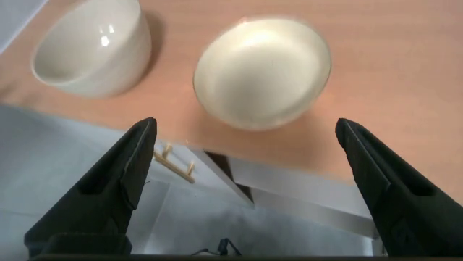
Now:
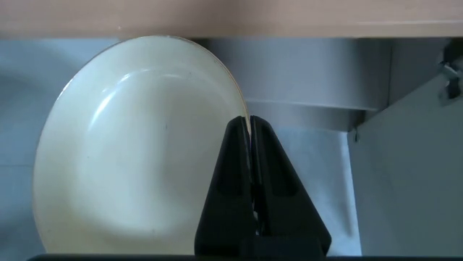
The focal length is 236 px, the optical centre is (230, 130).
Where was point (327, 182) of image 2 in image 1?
out of view
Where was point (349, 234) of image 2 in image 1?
out of view
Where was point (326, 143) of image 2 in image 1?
[348, 246]
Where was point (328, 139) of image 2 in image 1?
[350, 242]
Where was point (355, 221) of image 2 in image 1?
out of view
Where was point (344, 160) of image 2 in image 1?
out of view
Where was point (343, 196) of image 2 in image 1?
out of view
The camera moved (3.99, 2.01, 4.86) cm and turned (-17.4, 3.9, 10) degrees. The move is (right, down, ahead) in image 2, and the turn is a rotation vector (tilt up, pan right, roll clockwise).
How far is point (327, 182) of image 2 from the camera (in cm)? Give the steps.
In image 1: out of view, so can't triangulate
Depth by eye: about 89.0 cm
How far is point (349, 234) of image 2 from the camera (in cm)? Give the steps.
In image 1: out of view, so can't triangulate
Depth by eye: about 83.4 cm
